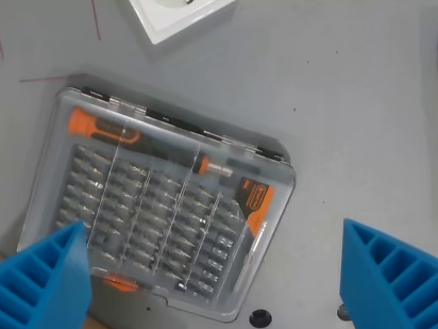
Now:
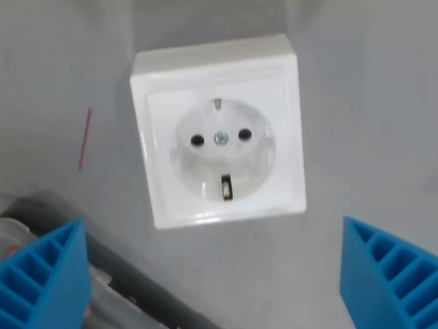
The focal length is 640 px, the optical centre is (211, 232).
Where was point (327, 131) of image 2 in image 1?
out of view
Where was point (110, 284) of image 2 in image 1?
[146, 113]
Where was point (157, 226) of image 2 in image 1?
[153, 42]
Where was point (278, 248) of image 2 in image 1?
[253, 48]
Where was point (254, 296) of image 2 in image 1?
[251, 92]
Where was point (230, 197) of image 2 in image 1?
[191, 1]
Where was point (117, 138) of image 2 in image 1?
[115, 7]
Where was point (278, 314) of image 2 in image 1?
[273, 100]
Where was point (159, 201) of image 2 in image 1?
[147, 22]
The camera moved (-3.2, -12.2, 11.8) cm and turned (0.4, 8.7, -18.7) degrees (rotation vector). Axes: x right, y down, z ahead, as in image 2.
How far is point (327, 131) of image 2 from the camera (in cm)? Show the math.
In image 1: out of view, so can't triangulate
Depth by eye ≈ 28.9 cm
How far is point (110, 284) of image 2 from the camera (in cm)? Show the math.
In image 1: (146, 113)
Lens distortion: small
With the camera's turn undone = (146, 113) rotated by (-0.4, -8.7, 18.7) degrees = (90, 84)
Disparity in y = 84 - 284 = -200 px
Pixels from centre = 84 - 232 = -148 px
Depth = (focal length × move down - pixels from centre × move ahead) / disparity = (640 × (-12.2) - (-148) × 11.8) / (-200) = (-7808 - (-1746.4)) / (-200) = -6061.6 / (-200) = 30.3 cm
